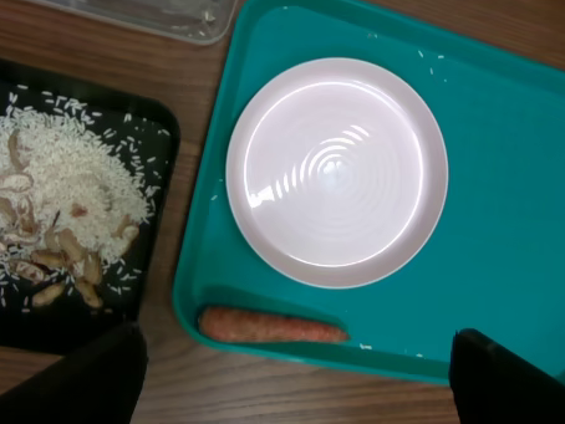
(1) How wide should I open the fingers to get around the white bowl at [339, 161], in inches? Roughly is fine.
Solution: 7 in
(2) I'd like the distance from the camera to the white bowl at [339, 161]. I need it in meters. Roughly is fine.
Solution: 0.35 m
